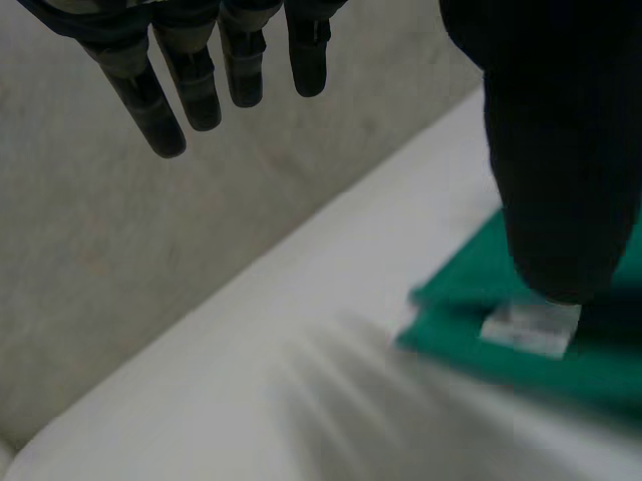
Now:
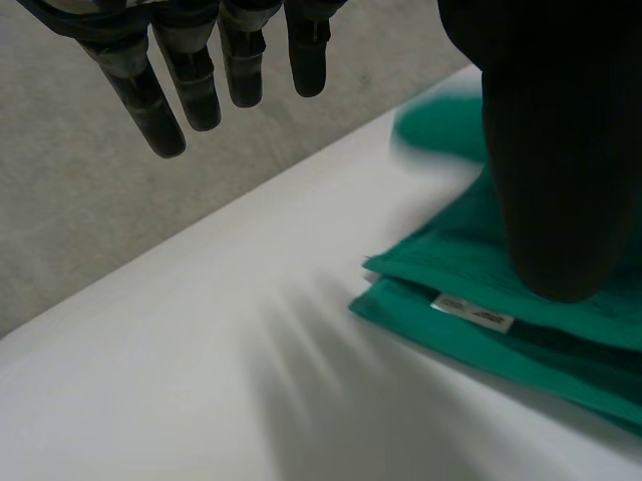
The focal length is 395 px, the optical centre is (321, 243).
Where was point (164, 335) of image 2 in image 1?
[208, 412]
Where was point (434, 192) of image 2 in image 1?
[474, 217]
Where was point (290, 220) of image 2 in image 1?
[322, 270]
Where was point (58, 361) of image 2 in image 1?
[95, 457]
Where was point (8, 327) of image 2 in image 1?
[38, 425]
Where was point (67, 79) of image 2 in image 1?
[84, 165]
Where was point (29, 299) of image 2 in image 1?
[58, 391]
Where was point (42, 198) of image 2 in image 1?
[66, 285]
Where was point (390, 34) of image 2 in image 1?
[387, 77]
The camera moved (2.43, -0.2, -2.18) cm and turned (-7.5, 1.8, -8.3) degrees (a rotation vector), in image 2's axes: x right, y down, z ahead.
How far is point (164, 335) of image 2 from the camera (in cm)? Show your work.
Same point in image 1: (208, 412)
Lens distortion: small
With the camera's turn undone = (208, 412) rotated by (7.5, -1.8, 8.3) degrees = (181, 337)
Disparity in x = 181 - 164 = 17 px
Pixels from centre = 181 - 321 = -140 px
Depth = (focal length * move right - pixels from centre * move ahead) / disparity = (395 * 2.43 - (-140) * (-2.18)) / 17 = (959.85 - 305.2) / 17 = 654.65 / 17 = 38.5 cm
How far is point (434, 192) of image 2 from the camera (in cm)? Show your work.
Same point in image 1: (474, 217)
Lens distortion: small
With the camera's turn undone = (474, 217) rotated by (7.5, -1.8, 8.3) degrees = (468, 187)
Disparity in x = 468 - 434 = 34 px
Pixels from centre = 468 - 321 = 147 px
Depth = (focal length * move right - pixels from centre * move ahead) / disparity = (395 * 2.43 - 147 * (-2.18)) / 34 = (959.85 - (-320.46)) / 34 = 1280.31 / 34 = 37.7 cm
